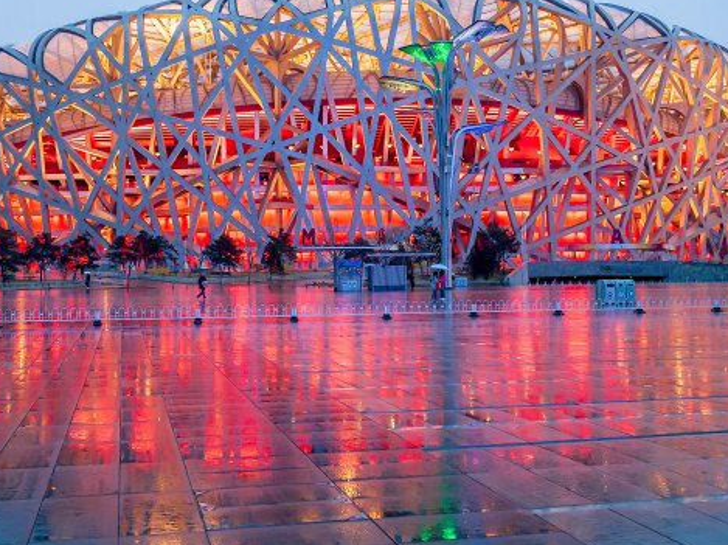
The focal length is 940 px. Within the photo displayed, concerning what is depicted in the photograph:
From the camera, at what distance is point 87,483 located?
6.59 metres

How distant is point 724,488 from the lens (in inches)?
256

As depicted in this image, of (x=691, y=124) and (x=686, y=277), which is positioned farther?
(x=691, y=124)

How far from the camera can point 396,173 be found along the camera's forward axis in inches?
2688

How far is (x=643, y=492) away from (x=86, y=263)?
206 ft

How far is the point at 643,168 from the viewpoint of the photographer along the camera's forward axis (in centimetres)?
6927

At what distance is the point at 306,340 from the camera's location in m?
18.2

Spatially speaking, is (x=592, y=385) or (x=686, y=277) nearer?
(x=592, y=385)

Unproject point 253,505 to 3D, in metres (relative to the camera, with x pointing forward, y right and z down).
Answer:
(6.04, -0.71, 1.50)

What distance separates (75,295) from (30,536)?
38899 mm

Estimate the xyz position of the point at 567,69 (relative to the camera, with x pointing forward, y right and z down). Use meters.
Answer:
(69.56, 14.93, -14.97)

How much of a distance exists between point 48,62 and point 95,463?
64.5m

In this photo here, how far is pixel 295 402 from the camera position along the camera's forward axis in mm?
10306

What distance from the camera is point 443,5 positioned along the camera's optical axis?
211ft

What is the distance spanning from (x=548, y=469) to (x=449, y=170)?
25.4 meters

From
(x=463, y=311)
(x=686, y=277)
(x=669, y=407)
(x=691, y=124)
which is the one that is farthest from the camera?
(x=691, y=124)

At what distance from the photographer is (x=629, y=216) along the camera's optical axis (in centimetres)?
7082

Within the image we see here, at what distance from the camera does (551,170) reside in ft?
233

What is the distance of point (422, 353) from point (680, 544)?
10.5 m

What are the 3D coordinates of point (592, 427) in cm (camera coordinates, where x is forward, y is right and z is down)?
(875, 208, 142)

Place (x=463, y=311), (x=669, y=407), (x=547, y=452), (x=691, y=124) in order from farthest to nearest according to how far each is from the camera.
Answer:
(x=691, y=124) → (x=463, y=311) → (x=669, y=407) → (x=547, y=452)

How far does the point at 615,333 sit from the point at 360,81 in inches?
1834

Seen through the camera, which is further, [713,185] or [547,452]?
[713,185]
